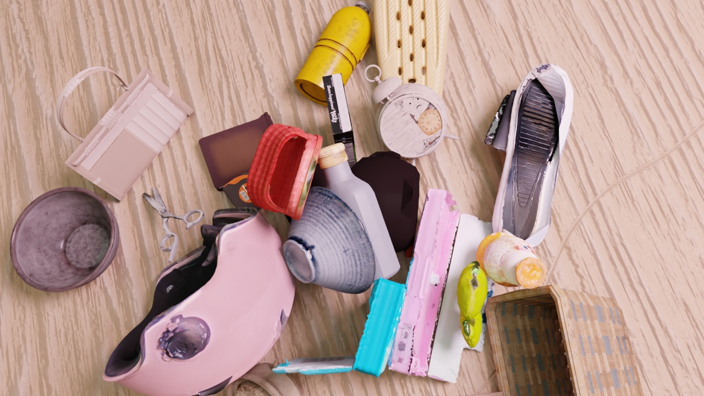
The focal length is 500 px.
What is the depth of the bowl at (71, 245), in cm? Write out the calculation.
Opposite edges: (10, 240), (119, 240)
Actual size parallel to the image plane ≈ 15.4 cm
Size in pixels = 119 - 10 = 109 px
Depth = focal length * actual size / size in pixels = 500 * 15.4 / 109 = 70.6 cm
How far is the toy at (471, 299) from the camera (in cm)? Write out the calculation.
Opposite edges: (471, 262), (471, 348)
Actual size parallel to the image plane ≈ 10.5 cm
Size in pixels = 348 - 262 = 86 px
Depth = focal length * actual size / size in pixels = 500 * 10.5 / 86 = 61.0 cm
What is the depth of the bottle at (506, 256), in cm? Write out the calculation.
Opposite edges: (476, 260), (541, 261)
Actual size parallel to the image plane ≈ 7.8 cm
Size in pixels = sqrt((541 - 476)^2 + (261 - 260)^2) = 65 px
Depth = focal length * actual size / size in pixels = 500 * 7.8 / 65 = 60.0 cm
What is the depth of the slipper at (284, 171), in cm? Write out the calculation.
Opposite edges: (296, 127), (268, 210)
Actual size parallel to the image plane ≈ 10.5 cm
Size in pixels = sqrt((296 - 268)^2 + (210 - 127)^2) = 88 px
Depth = focal length * actual size / size in pixels = 500 * 10.5 / 88 = 59.7 cm
